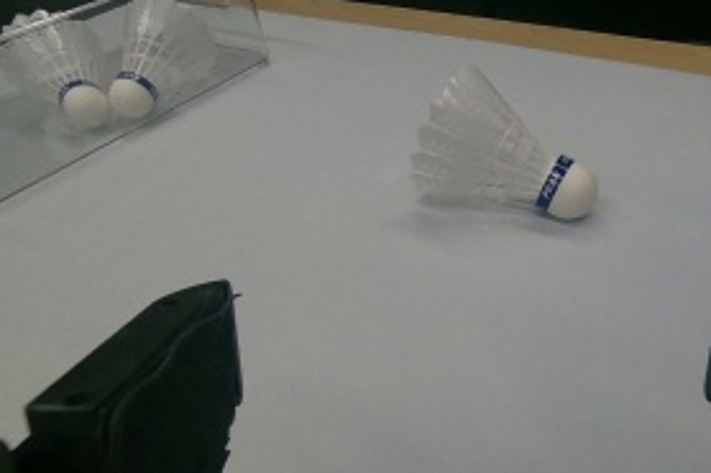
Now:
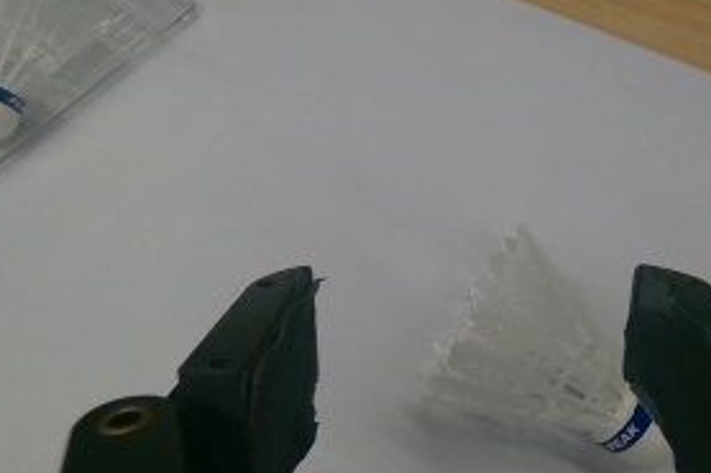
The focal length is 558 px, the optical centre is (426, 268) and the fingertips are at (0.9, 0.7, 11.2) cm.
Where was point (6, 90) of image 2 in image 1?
[150, 83]
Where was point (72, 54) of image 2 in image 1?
[186, 77]
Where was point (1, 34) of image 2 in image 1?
[152, 50]
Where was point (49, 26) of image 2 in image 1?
[179, 54]
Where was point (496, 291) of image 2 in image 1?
[449, 101]
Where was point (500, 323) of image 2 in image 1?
[451, 117]
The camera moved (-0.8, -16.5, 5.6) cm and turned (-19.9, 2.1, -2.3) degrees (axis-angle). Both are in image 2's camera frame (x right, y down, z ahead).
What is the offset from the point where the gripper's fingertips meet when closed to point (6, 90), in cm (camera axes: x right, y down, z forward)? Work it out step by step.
Match in image 1: (150, 83)
Lens distortion: small
Corrected for the turn = (150, 83) rotated by (19.9, -2.1, 2.3) degrees = (74, -195)
Disparity in y = -195 − 90 = -285 px
Pixels from centre = -195 − 268 = -463 px
Depth = (focal length × move down − pixels from centre × move ahead) / disparity = (558 × (-16.5) − (-463) × 5.6) / (-285) = (-9207 − (-2592.8)) / (-285) = -6614.2 / (-285) = 23.2 cm
Right of the camera ≈ -17.7 cm
Down from the camera ≈ -7.5 cm
From the fingertips = (right, down, depth) − fingertips = (-17.7, -7.5, 23.2) − (0.9, 0.7, 11.2) = (-18.6, -8.2, 12.0) cm
Between the fingers? no
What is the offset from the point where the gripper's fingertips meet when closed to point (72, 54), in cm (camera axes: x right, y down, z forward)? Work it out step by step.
Match in image 1: (186, 77)
Lens distortion: small
Corrected for the turn = (186, 77) rotated by (19.9, -2.1, 2.3) degrees = (119, -201)
Disparity in y = -201 − 54 = -255 px
Pixels from centre = -201 − 268 = -469 px
Depth = (focal length × move down − pixels from centre × move ahead) / disparity = (558 × (-16.5) − (-469) × 5.6) / (-255) = (-9207 − (-2626.4)) / (-255) = -6580.6 / (-255) = 25.8 cm
Right of the camera ≈ -16.5 cm
Down from the camera ≈ -10.0 cm
From the fingertips = (right, down, depth) − fingertips = (-16.5, -10.0, 25.8) − (0.9, 0.7, 11.2) = (-17.4, -10.7, 14.6) cm
Between the fingers? no
